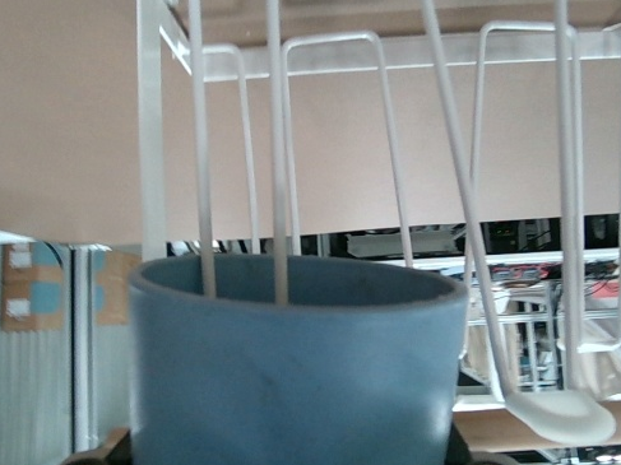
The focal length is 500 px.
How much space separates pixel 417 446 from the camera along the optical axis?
0.290 ft

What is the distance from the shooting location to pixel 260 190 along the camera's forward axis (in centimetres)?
53.8

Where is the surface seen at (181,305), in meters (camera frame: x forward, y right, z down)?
(0.081, -0.021, 0.012)

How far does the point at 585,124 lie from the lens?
37.3cm

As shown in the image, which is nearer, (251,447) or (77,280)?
(251,447)

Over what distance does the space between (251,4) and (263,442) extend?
0.611ft

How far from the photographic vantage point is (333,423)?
7.9cm

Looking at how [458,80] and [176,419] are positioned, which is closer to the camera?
[176,419]

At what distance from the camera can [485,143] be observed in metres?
0.410

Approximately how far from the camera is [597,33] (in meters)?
0.241

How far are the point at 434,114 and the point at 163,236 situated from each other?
232mm

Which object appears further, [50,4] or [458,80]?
[458,80]

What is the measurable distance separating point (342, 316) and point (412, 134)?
0.328 m

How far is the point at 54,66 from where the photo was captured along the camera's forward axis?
26.0 centimetres

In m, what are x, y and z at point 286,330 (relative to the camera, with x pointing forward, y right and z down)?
(0.076, -0.004, 0.015)

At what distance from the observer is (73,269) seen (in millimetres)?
934

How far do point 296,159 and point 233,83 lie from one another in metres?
0.154
